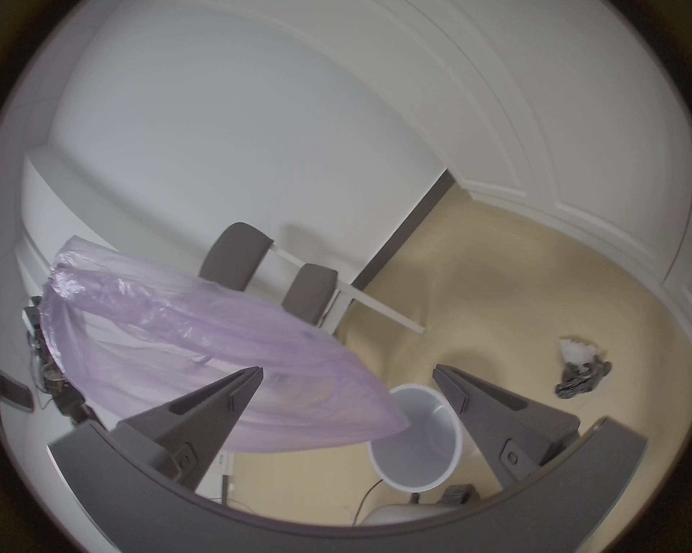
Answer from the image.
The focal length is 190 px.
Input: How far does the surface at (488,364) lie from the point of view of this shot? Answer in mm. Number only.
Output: 413
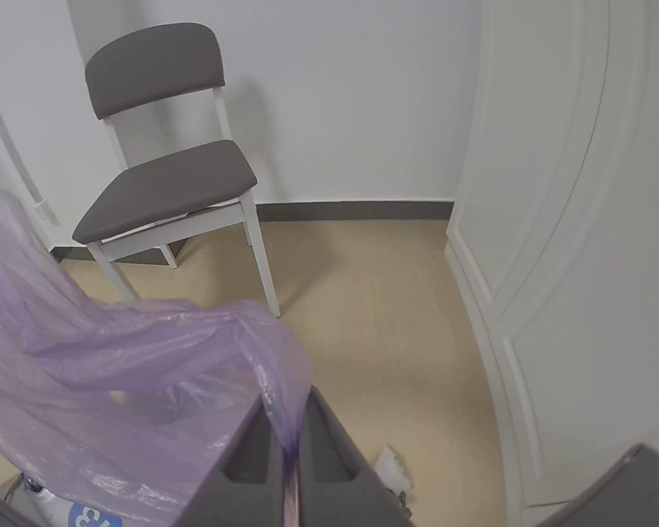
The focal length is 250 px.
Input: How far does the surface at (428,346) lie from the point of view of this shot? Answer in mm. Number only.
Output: 657
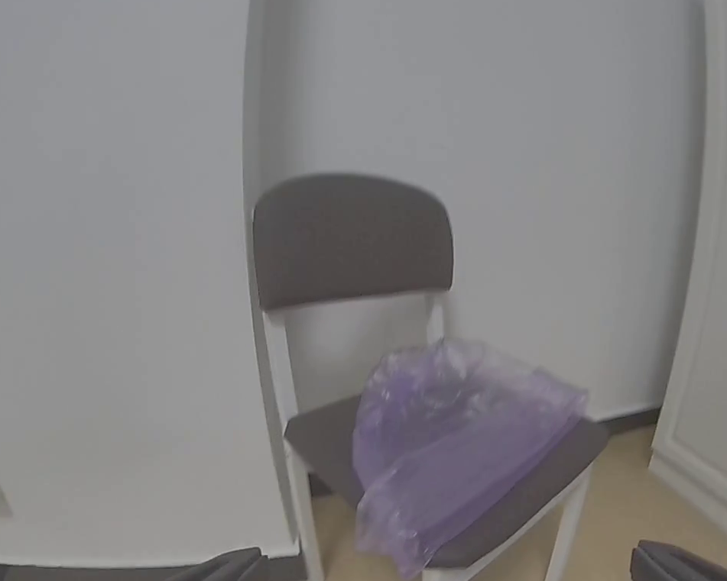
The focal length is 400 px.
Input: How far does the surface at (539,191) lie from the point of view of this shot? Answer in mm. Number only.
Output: 953
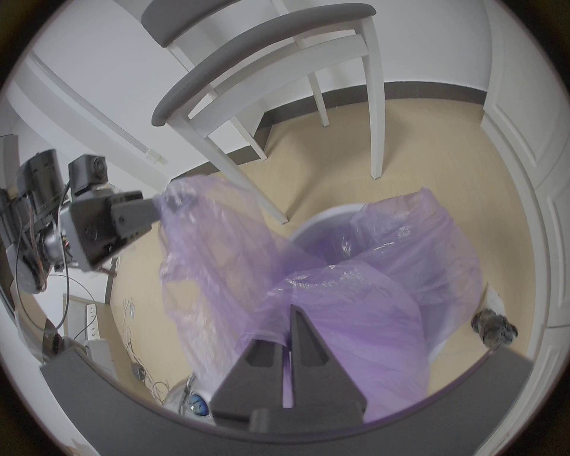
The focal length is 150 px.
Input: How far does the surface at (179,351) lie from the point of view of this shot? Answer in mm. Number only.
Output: 504
